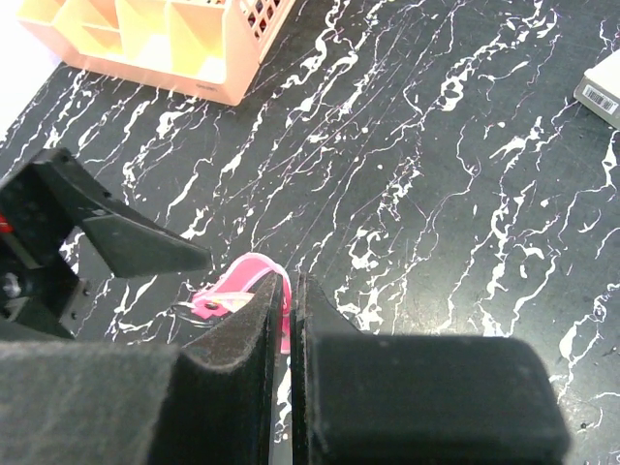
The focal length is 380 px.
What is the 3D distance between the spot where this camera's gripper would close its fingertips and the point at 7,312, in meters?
0.156

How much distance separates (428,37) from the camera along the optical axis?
0.431 metres

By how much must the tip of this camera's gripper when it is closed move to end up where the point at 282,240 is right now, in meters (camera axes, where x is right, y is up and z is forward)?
(-0.021, 0.012, 0.247)

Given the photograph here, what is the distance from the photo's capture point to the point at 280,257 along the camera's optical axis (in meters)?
0.391

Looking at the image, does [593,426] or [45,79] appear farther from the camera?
[45,79]

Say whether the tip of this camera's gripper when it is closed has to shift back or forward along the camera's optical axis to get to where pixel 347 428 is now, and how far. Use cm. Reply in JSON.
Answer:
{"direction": "back", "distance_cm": 11.5}

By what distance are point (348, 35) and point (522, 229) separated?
30.5 centimetres

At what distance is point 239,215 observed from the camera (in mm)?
419

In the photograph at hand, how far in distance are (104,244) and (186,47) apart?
1.039ft

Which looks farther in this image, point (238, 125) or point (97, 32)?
point (97, 32)

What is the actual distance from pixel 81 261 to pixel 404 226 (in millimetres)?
378

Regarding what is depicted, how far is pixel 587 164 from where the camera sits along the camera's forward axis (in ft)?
1.127

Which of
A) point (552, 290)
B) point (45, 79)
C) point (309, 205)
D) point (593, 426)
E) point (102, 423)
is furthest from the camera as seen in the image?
point (45, 79)

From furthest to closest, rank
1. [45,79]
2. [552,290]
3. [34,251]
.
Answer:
[45,79] → [552,290] → [34,251]

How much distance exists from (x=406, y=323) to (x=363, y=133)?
0.204 m

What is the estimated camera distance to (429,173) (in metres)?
0.379

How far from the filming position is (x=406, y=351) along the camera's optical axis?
3.4cm

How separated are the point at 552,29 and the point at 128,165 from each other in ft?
1.677

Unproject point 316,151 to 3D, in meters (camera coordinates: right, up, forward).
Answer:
(0.006, 0.093, 0.421)

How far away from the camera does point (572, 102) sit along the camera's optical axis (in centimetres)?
36.6

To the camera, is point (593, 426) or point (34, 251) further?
point (593, 426)

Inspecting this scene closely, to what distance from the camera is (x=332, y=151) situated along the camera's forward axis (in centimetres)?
41.5

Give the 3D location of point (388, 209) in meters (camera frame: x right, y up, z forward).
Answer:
(0.077, 0.026, 0.378)

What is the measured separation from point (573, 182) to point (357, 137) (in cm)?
20.9

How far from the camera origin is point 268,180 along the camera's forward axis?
1.390 feet

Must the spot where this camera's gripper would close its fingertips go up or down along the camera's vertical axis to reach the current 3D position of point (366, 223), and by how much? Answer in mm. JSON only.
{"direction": "up", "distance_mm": 29}

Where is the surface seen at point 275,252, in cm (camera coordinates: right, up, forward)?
(-3.6, -1.7, 39.4)
